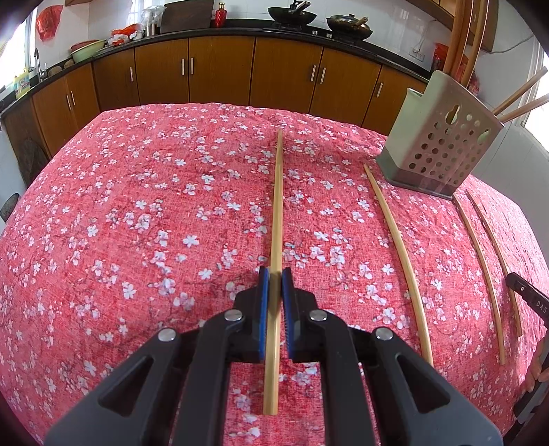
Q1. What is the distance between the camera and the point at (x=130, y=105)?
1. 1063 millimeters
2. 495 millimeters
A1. 1

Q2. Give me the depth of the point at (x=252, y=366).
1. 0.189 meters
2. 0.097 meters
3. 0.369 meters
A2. 2

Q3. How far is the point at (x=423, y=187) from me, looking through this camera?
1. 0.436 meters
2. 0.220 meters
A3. 2

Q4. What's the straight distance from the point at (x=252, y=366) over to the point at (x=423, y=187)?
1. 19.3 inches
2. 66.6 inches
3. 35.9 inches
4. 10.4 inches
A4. 4

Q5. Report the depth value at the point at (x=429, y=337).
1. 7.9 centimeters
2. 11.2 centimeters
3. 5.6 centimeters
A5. 2

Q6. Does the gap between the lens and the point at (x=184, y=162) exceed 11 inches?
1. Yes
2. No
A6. 2

